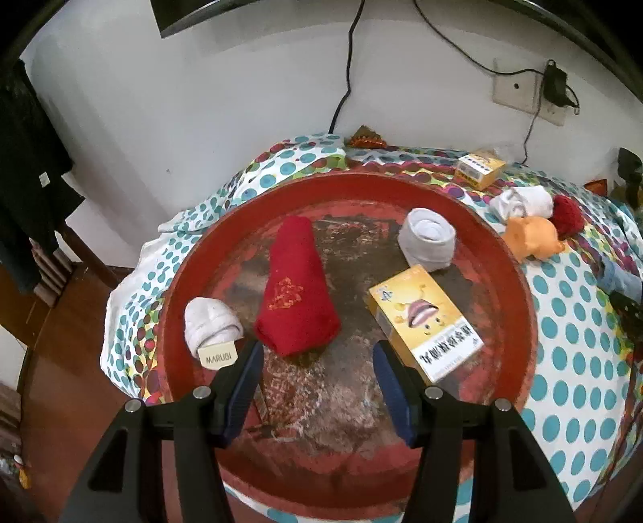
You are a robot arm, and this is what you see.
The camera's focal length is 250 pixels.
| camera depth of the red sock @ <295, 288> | 16.8 cm |
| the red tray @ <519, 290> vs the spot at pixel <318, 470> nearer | the spot at pixel <318, 470> |
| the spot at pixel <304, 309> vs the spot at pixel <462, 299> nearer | the spot at pixel <304, 309> |
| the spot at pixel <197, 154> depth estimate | 47.9 cm |
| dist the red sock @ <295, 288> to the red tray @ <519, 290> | 18.4 cm |
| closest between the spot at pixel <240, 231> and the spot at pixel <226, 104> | the spot at pixel <240, 231> |
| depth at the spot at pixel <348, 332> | 19.8 cm |
